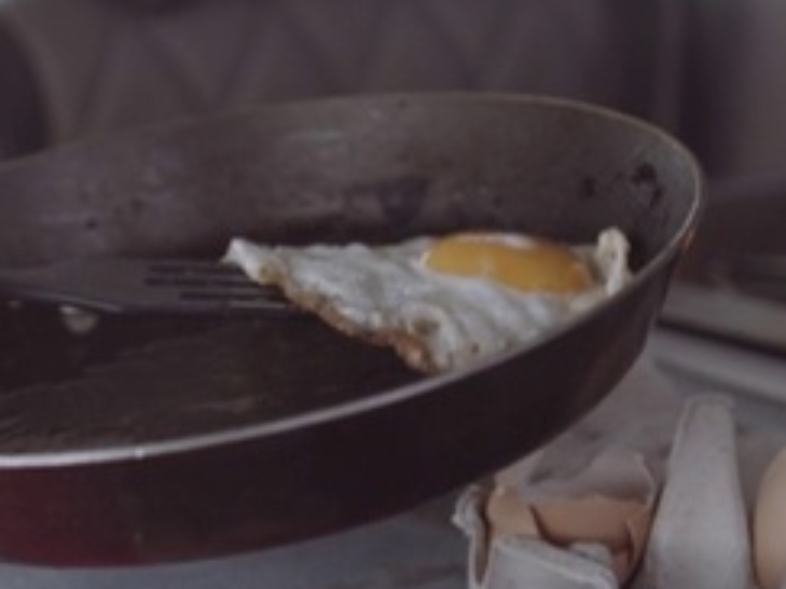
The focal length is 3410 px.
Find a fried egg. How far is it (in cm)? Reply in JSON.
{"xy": [444, 289], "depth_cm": 92.8}
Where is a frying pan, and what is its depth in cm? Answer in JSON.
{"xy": [208, 386], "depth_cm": 92.7}
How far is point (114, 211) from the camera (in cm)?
100.3
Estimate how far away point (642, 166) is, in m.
0.922
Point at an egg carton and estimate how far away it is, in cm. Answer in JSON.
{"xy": [684, 538], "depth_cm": 92.5}
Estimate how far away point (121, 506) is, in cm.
78.1
